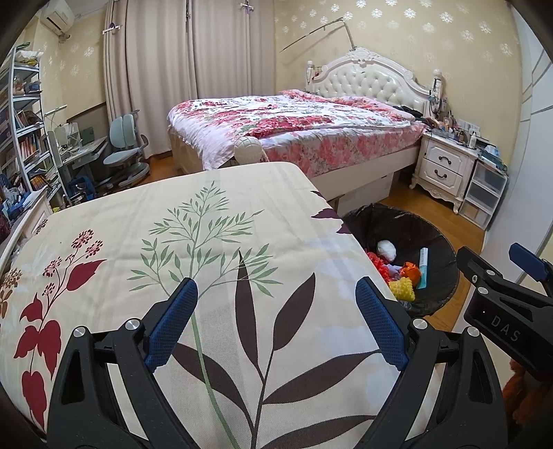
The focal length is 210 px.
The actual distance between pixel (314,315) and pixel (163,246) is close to 20.4 cm.
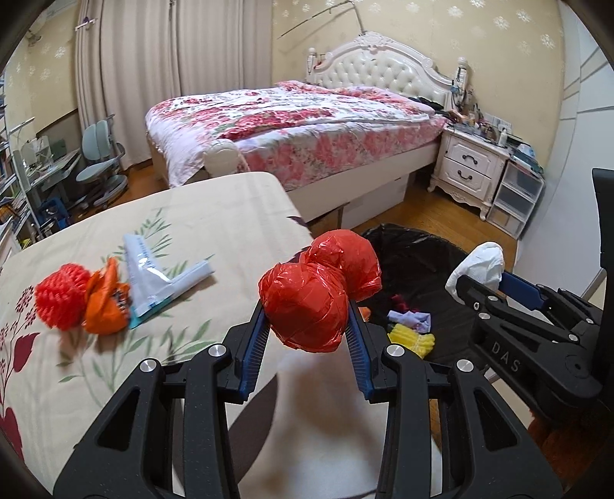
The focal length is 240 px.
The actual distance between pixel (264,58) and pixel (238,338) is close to 348.6 cm.
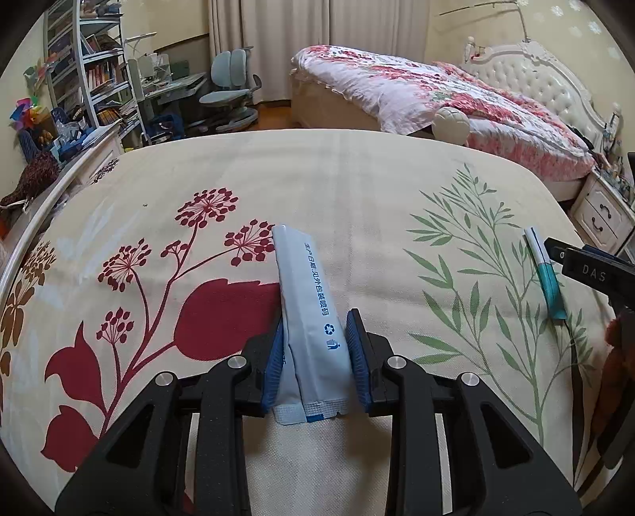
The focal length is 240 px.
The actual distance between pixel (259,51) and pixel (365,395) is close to 282.4 cm.
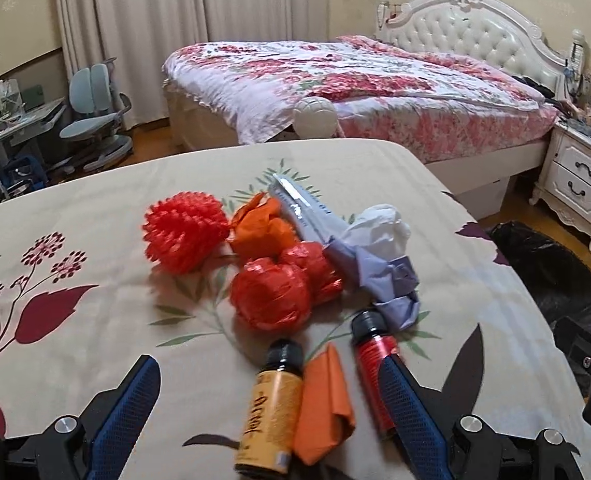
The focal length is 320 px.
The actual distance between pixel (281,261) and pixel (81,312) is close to 15.3 cm.
